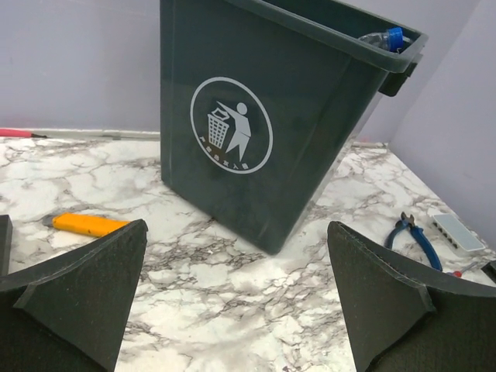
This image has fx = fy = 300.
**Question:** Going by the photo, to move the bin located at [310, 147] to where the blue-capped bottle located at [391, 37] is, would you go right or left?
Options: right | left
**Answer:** right

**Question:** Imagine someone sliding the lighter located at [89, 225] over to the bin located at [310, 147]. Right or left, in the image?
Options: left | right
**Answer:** right

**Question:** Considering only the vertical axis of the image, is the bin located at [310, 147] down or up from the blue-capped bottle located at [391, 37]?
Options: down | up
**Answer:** down

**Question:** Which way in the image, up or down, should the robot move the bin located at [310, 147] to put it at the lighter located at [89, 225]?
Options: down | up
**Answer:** down

